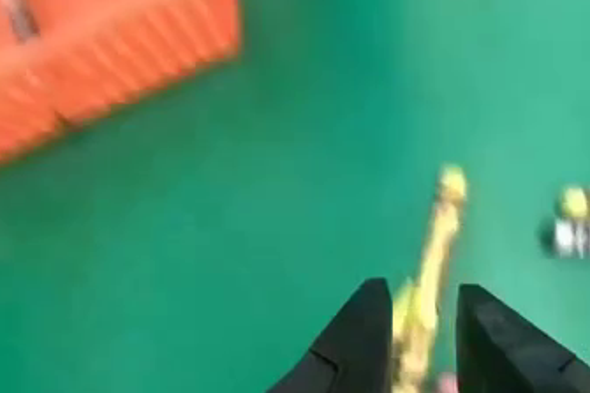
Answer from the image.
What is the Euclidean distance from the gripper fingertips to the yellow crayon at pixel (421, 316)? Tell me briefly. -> Close to 80 millimetres.
